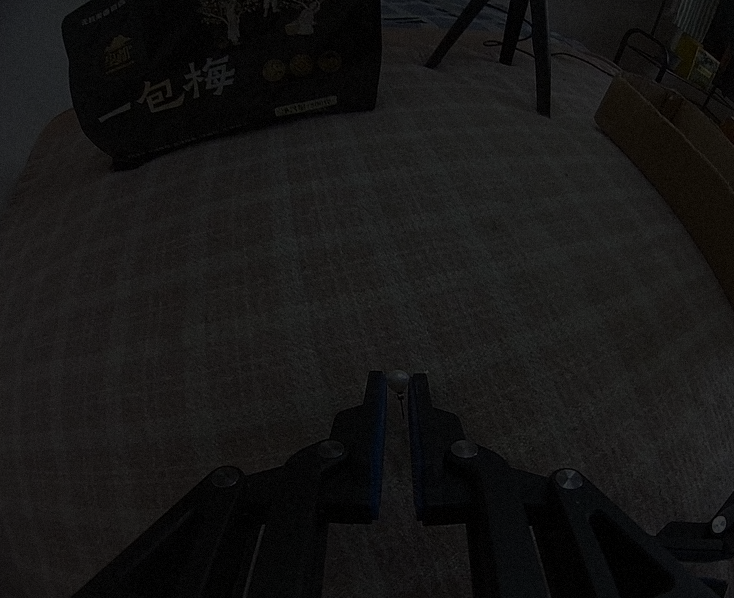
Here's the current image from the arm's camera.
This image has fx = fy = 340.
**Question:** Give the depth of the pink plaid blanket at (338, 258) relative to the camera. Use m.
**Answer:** 0.163m from the camera.

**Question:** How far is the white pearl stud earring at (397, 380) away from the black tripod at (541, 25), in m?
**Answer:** They're about 0.327m apart.

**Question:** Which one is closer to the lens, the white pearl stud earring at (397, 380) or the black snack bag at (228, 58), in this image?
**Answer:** The white pearl stud earring.

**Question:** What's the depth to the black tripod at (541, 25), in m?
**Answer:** Somewhere near 0.205m.

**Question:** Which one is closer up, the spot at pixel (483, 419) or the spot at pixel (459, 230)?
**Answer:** The spot at pixel (483, 419) is the nearer one.

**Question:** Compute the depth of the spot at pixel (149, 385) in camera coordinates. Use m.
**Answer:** The depth is 0.128m.

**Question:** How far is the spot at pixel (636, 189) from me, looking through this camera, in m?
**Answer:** 0.201m.

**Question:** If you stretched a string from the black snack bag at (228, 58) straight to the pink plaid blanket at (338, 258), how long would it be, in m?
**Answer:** It's about 0.169m.

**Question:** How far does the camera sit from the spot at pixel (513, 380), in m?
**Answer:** It's 0.132m away.

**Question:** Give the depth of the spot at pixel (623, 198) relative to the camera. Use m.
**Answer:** Estimated at 0.194m.

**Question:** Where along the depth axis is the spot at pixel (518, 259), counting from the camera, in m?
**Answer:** It's roughly 0.163m from the lens.

